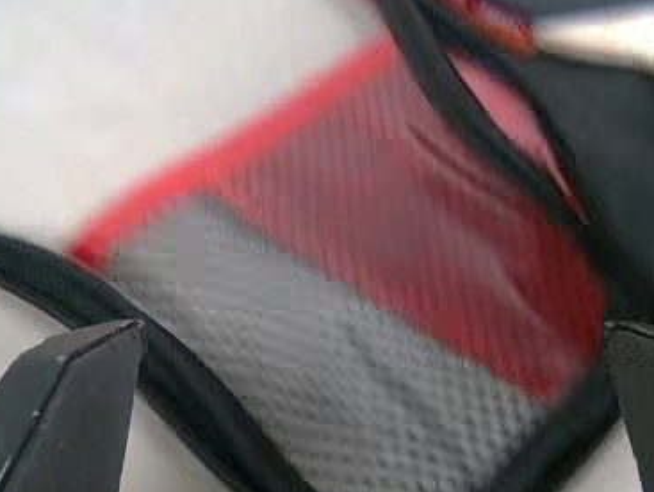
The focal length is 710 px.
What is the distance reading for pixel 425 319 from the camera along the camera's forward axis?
7.46 inches

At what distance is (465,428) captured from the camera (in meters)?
0.172

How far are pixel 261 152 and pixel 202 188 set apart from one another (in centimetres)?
2.2

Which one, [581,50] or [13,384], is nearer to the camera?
[13,384]

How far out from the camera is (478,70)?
0.235 metres

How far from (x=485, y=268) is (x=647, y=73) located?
94 mm

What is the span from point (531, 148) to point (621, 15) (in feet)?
0.230

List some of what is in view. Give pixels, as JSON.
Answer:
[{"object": "case", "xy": [339, 300]}]

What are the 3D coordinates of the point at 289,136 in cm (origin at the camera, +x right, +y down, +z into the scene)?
(-1.1, -3.3, 21.9)

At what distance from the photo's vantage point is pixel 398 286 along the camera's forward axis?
0.194 meters

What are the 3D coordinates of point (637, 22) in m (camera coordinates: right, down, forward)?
(0.105, -0.076, 0.245)

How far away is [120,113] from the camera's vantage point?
0.738ft

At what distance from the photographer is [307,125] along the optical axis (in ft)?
0.728

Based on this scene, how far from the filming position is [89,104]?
0.739 feet

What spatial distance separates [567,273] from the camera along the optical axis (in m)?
0.198

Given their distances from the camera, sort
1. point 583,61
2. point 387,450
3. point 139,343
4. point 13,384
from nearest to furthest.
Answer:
point 13,384, point 139,343, point 387,450, point 583,61
